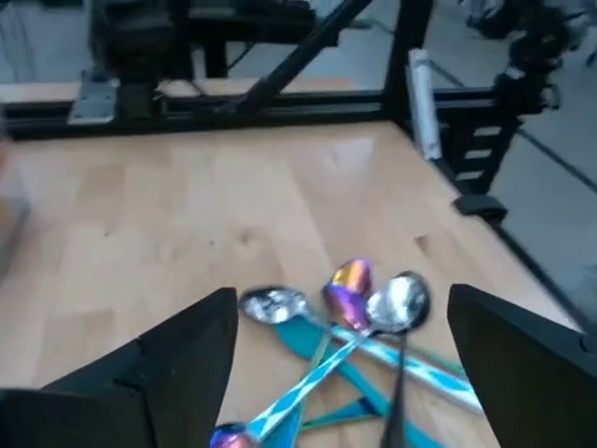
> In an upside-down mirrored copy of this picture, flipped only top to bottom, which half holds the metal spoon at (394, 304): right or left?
right
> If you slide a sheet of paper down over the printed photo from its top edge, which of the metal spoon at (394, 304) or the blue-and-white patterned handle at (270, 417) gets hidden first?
the metal spoon
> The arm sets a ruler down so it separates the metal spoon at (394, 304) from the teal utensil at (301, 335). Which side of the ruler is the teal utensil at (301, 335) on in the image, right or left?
left
